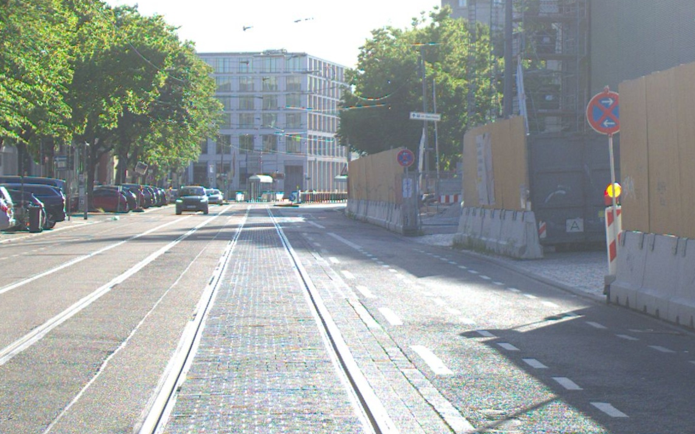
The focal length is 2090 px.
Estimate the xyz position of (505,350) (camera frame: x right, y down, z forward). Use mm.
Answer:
(1507, 1263, 19967)

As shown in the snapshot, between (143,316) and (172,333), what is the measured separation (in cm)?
268

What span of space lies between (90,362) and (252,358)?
5.58 ft

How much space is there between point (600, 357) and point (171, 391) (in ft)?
16.8

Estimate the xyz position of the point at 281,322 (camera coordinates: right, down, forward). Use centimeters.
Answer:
(-74, 116, 2321)

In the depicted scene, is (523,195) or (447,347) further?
(523,195)

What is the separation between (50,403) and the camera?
1439 centimetres

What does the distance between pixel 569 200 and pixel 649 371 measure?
29.3 meters

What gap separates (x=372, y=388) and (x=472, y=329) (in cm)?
677

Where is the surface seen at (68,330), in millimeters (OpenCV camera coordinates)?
(-2891, 1165, 21581)

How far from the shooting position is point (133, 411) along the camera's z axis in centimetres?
1421

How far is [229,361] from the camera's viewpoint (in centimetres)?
1842

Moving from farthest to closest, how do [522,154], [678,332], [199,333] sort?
1. [522,154]
2. [678,332]
3. [199,333]

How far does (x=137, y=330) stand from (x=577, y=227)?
85.8ft

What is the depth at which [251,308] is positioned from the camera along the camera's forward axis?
83.7 feet

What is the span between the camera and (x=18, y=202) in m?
63.7

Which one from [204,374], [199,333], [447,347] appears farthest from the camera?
[199,333]

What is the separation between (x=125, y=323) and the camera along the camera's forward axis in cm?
2269

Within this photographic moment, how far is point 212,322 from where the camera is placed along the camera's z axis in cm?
2345

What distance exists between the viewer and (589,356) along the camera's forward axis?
19.2 metres

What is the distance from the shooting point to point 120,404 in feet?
48.0

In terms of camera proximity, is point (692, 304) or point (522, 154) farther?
point (522, 154)

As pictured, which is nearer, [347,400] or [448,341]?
[347,400]
